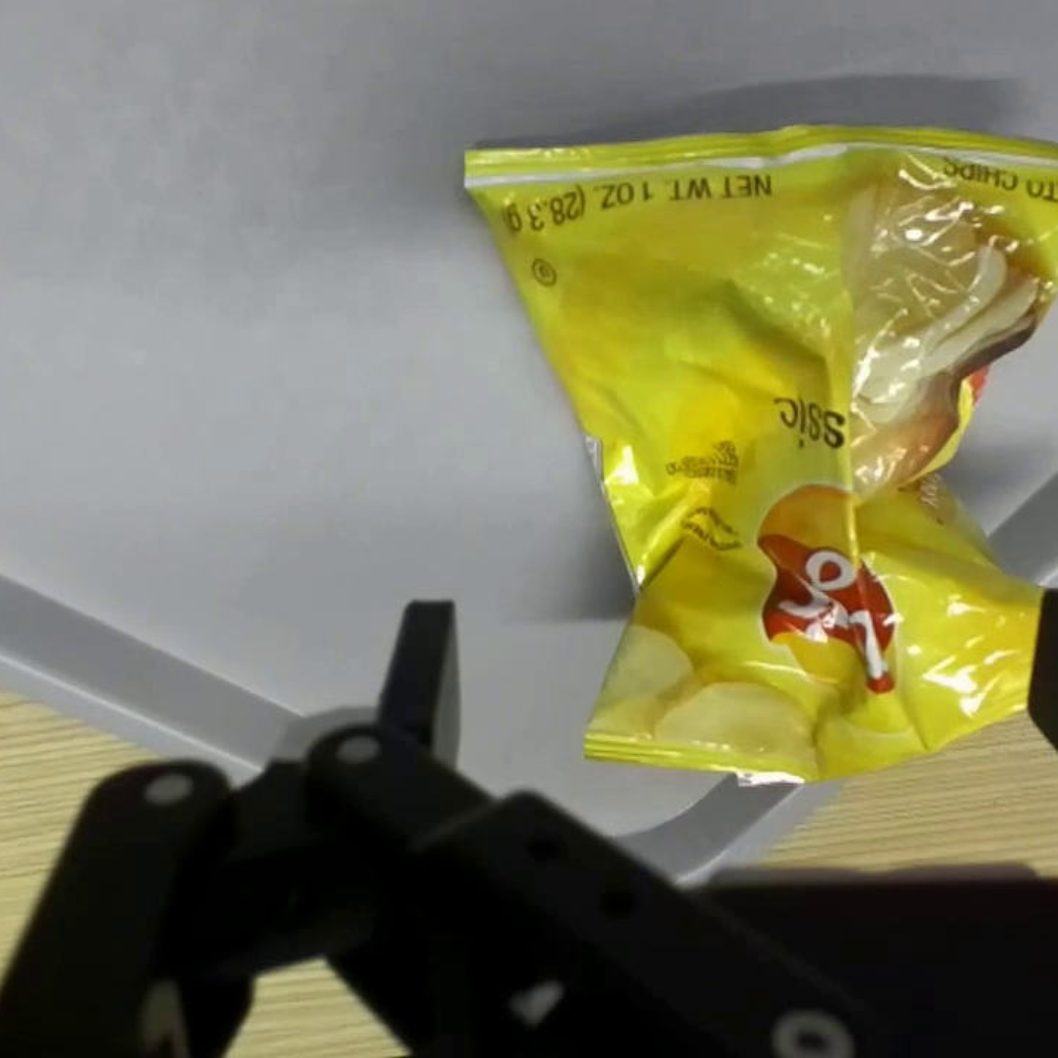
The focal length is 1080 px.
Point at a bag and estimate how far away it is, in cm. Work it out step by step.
Pixel: (725, 337)
Opposite edges: (802, 126), (849, 775)
Apparent size = sqrt((849 - 802)^2 + (775 - 126)^2) = 651 px
Physical size: about 15.0 cm
Distance = focal length * physical size / apparent size = 1080 * 15.0 / 651 = 24.9 cm
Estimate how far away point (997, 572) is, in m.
0.253
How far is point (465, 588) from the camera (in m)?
0.297
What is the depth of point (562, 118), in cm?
22.9
